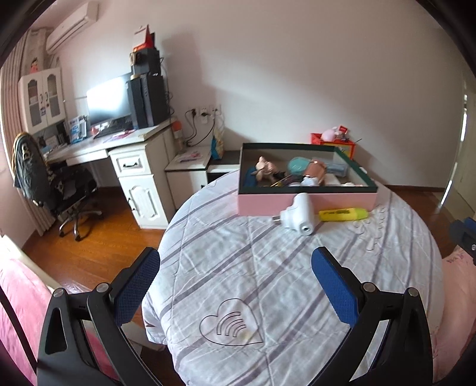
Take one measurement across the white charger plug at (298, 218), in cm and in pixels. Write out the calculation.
True size ≈ 5.4 cm
Endpoints: (291, 230), (309, 201)
Size in the image = √((309 - 291)² + (230 - 201)²) = 34 px
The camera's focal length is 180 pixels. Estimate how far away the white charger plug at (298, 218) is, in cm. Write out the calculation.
Depth = focal length × true size / size in the image = 180 × 5.4 / 34 = 28.6 cm
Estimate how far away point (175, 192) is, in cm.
129.9
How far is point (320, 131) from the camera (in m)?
1.338
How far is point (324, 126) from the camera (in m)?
1.308
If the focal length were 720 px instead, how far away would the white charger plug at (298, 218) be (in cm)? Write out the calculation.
Depth = focal length × true size / size in the image = 720 × 5.4 / 34 = 114.4 cm
